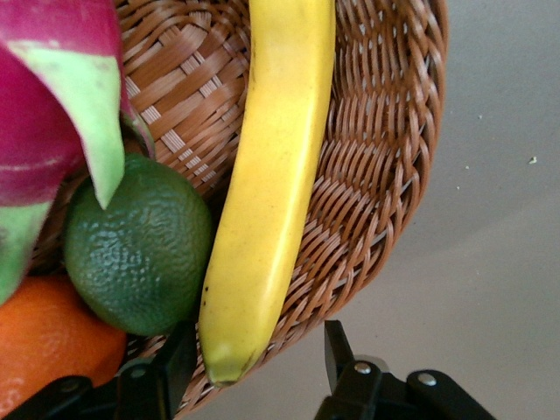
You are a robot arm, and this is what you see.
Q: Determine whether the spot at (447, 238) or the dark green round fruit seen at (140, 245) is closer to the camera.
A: The dark green round fruit seen at (140, 245).
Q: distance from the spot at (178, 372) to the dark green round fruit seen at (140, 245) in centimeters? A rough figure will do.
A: 5 cm.
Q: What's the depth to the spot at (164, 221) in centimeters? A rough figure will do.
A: 13 cm.
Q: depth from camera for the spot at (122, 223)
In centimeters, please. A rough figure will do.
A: 12 cm.
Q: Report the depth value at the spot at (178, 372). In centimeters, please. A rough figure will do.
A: 13 cm.
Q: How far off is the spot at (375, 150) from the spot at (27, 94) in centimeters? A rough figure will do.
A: 13 cm.
